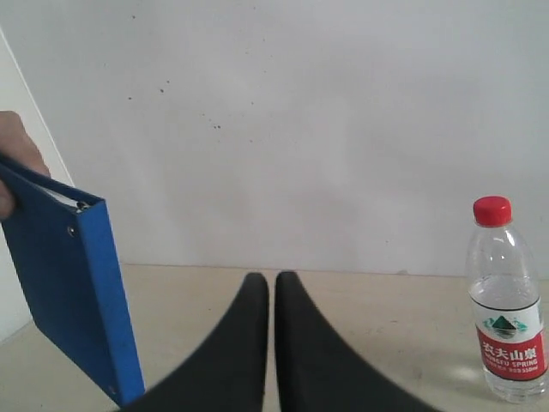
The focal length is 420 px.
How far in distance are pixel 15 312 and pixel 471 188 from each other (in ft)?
3.193

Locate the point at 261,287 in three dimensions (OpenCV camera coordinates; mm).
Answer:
(-3, 24, 103)

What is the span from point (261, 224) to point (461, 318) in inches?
15.81

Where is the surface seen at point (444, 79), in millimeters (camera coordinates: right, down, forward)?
(229, -145, 569)

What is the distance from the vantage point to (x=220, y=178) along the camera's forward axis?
0.853m

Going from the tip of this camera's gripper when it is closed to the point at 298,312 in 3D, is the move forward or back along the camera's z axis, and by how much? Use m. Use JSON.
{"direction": "back", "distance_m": 0.029}

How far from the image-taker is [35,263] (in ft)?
1.104

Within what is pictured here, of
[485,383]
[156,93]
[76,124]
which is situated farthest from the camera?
[76,124]

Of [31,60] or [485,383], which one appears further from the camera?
[31,60]

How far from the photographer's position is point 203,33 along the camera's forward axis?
72.3 cm

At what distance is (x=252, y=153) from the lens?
786 millimetres

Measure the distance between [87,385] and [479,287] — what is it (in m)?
0.637

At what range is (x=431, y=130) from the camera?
60.9 centimetres

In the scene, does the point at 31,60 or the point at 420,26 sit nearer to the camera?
the point at 420,26

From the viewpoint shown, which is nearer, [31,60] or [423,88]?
[423,88]

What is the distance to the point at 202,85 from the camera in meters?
0.773

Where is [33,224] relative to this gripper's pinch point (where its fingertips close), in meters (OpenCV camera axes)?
(-0.169, -0.006, 0.183)

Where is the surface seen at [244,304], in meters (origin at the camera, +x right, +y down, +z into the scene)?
(-0.006, 0.026, 0.096)

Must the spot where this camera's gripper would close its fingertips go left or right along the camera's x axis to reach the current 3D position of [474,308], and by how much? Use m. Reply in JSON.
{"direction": "right", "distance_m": 0.214}

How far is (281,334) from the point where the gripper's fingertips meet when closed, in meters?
0.034

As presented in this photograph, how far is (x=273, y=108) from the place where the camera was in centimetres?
72.2

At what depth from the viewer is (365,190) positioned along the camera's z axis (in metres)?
0.706

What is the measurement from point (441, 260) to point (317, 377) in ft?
2.267

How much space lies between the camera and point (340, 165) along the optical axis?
0.707m

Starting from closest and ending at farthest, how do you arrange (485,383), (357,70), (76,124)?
(485,383) → (357,70) → (76,124)

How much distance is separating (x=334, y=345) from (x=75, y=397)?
765 mm

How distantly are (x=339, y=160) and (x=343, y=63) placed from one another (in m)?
0.158
